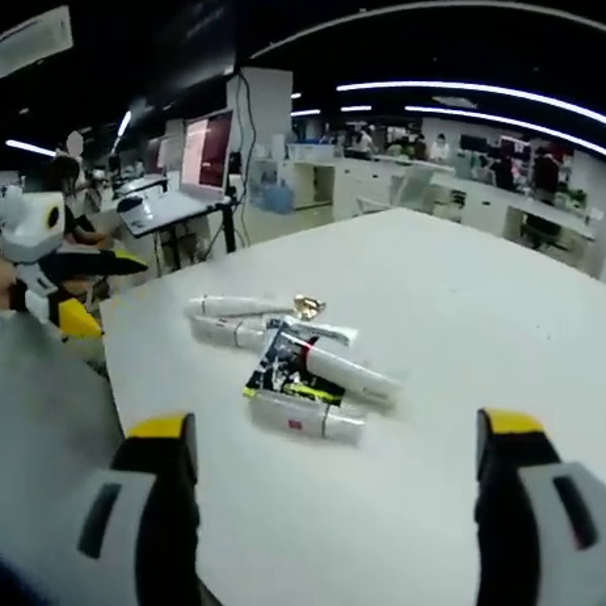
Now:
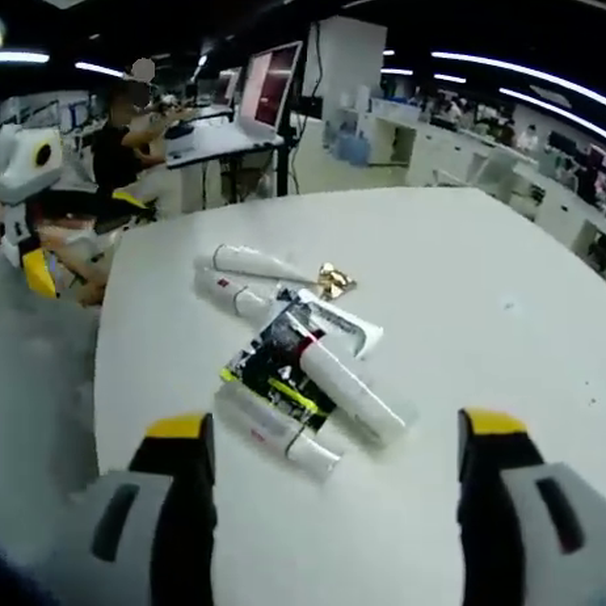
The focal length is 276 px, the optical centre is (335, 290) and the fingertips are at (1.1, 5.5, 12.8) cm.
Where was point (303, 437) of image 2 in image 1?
[330, 416]
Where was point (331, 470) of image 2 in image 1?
[361, 432]
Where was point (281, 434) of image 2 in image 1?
[314, 415]
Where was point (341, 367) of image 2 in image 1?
[340, 360]
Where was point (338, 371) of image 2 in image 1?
[339, 363]
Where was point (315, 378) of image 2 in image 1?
[322, 374]
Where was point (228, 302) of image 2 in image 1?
[229, 338]
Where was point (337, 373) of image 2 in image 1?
[338, 364]
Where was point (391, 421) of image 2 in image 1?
[391, 383]
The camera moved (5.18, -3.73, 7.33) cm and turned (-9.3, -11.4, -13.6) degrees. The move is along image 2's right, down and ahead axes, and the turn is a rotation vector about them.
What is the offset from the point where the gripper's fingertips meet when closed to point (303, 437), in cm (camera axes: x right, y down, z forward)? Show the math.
In image 1: (330, 416)
Lens distortion: too large to triangulate
Depth by eye ≈ 20.0 cm
Right of the camera ≈ -2.6 cm
Down from the camera ≈ 11.9 cm
Offset = (right, down, depth) - fingertips = (-2.6, 11.9, 20.0) - (1.1, 5.5, 12.8) = (-3.7, 6.4, 7.2) cm
Would the fingertips close on that exact spot? no
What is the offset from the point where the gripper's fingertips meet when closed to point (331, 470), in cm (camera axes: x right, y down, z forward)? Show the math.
In image 1: (361, 432)
Lens distortion: too large to triangulate
Depth by eye ≈ 20.0 cm
Right of the camera ≈ -0.4 cm
Down from the camera ≈ 15.4 cm
Offset = (right, down, depth) - fingertips = (-0.4, 15.4, 20.0) - (1.1, 5.5, 12.8) = (-1.5, 9.9, 7.2) cm
Would the fingertips close on that exact spot? no
